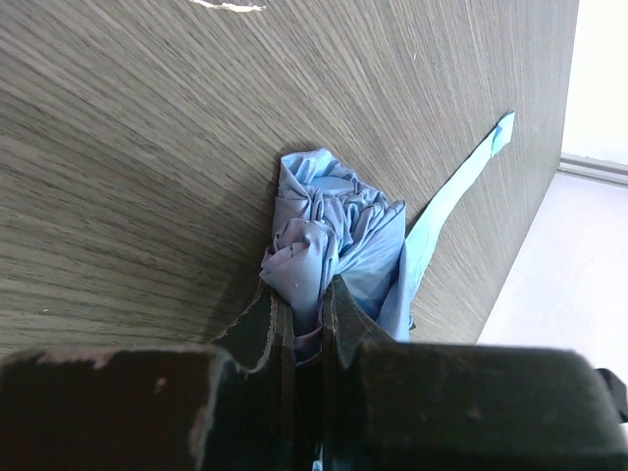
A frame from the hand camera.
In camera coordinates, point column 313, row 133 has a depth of 15 cm.
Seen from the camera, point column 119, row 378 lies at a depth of 3 cm.
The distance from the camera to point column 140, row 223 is 11 cm.
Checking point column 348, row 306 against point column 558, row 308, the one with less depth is point column 348, row 306.
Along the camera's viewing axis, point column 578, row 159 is 70 cm out.
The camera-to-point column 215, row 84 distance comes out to 11 cm.
